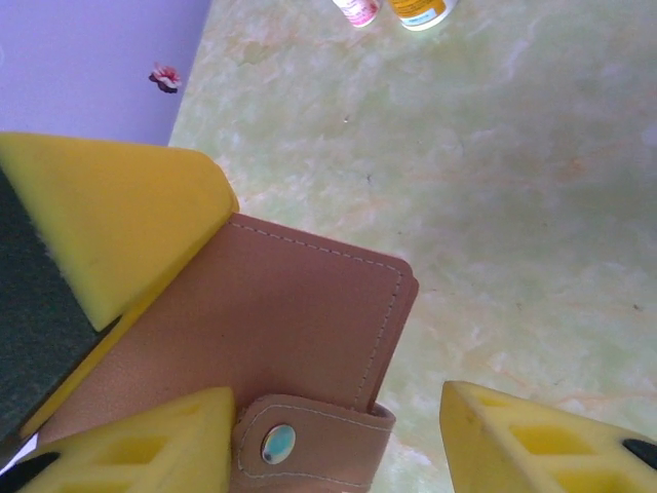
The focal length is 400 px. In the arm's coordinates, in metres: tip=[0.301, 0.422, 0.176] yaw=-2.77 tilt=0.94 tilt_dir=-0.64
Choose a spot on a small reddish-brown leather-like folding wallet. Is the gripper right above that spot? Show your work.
Small reddish-brown leather-like folding wallet: at (283, 315)
Spot straight below the gripper: (338, 403)
Offset right in the picture ≈ -0.003 m
Offset up in the picture ≈ 0.019 m
Picture right, in the arm's axes = (cos(yaw), sin(yaw)) = (cos(-2.77), sin(-2.77)) = (-0.932, -0.363)
Picture up, in the arm's axes = (-sin(yaw), cos(yaw)) = (0.363, -0.932)
Move = offset right × picture right + offset up × picture up = -0.003 × (-0.932, -0.363) + 0.019 × (0.363, -0.932) = (0.010, -0.017) m
Target = tip + move = (0.301, 0.422) + (0.010, -0.017) = (0.311, 0.405) m
Distance to move = √(0.010² + (-0.017)²) = 0.01972 m
Lined up (within 0.02 m)? 0.01972 < 0.02, so yes
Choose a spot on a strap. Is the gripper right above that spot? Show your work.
Strap: at (341, 442)
Spot straight below the gripper: (338, 403)
Offset right in the picture ≈ 0.000 m
Offset up in the picture ≈ -0.008 m
Picture right, in the arm's axes = (cos(yaw), sin(yaw)) = (cos(-2.77), sin(-2.77)) = (-0.932, -0.363)
Picture up, in the arm's axes = (-sin(yaw), cos(yaw)) = (0.363, -0.932)
Move = offset right × picture right + offset up × picture up = 0.000 × (-0.932, -0.363) + (-0.008) × (0.363, -0.932) = (-0.003, 0.007) m
Target = tip + move = (0.301, 0.422) + (-0.003, 0.007) = (0.298, 0.429) m
Distance to move = √((-0.003)² + 0.007²) = 0.008 m
Lined up (within 0.02 m)? 0.008 < 0.02, so yes
